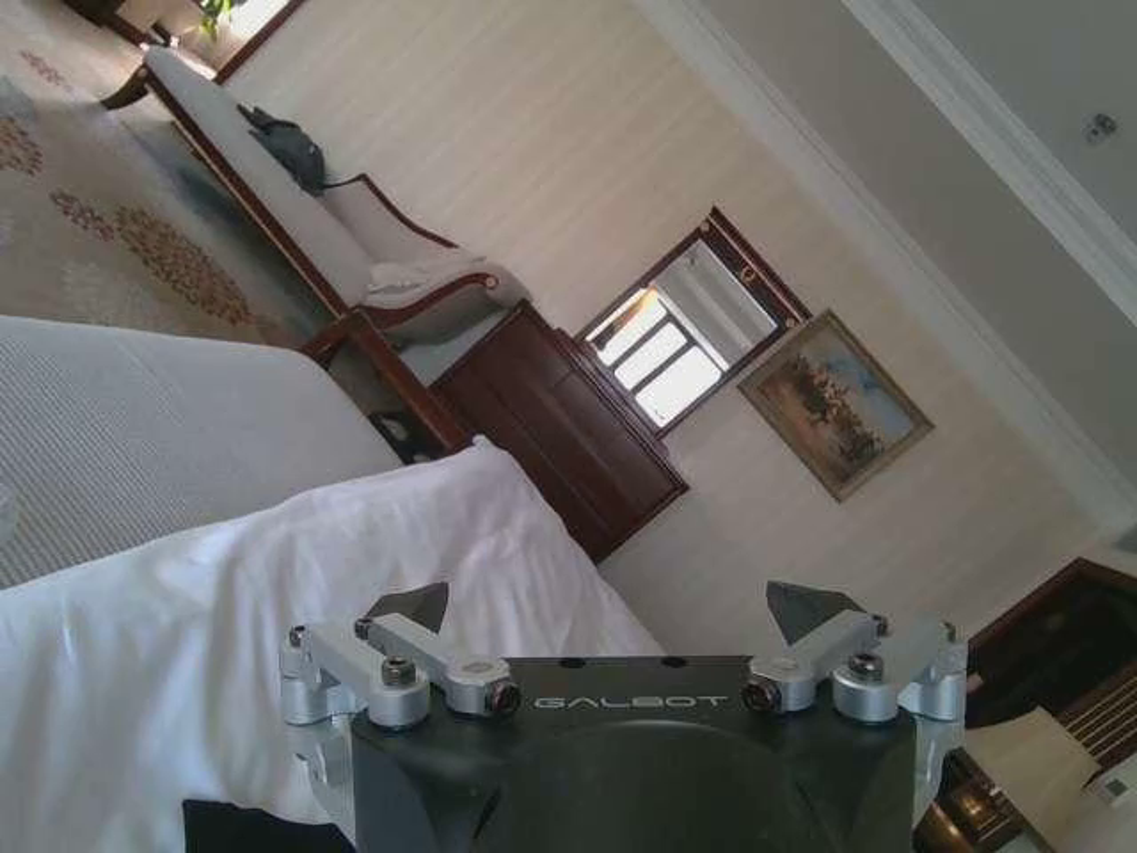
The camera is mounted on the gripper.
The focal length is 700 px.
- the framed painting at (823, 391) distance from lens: 361 cm
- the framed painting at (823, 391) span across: 82 cm
